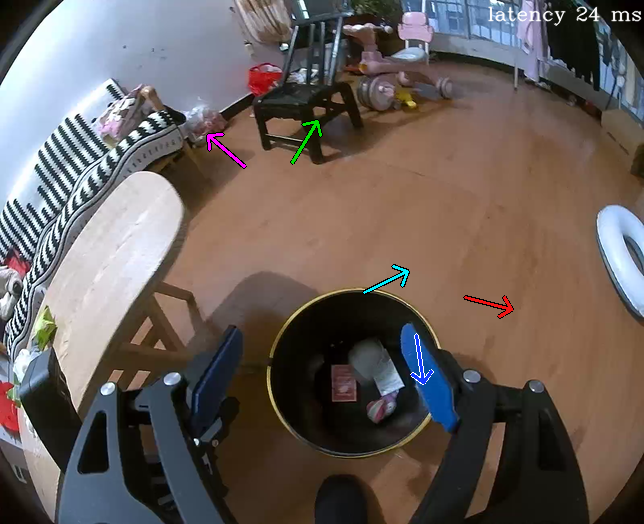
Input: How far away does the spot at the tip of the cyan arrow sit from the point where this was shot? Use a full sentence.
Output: The depth of the spot at the tip of the cyan arrow is 63.4 cm.
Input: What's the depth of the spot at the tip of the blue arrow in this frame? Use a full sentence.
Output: Looking through the camera, the spot at the tip of the blue arrow is about 8.7 cm away.
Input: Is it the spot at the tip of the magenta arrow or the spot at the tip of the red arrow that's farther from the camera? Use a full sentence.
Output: Comparing the spot at the tip of the red arrow and the spot at the tip of the magenta arrow, the more distant object is the spot at the tip of the magenta arrow.
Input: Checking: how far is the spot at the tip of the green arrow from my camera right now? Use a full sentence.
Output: The distance between the lens and the spot at the tip of the green arrow is 88.3 cm.
